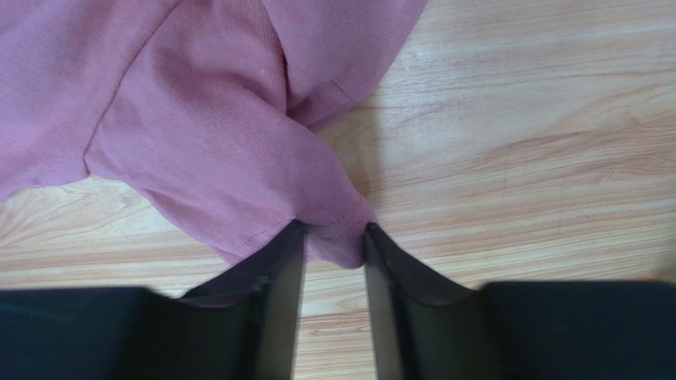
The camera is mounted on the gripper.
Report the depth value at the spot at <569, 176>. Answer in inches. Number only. 6.3
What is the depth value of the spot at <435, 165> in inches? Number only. 6.3
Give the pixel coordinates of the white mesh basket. not in the image
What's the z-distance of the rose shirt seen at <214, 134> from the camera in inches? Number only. 4.9
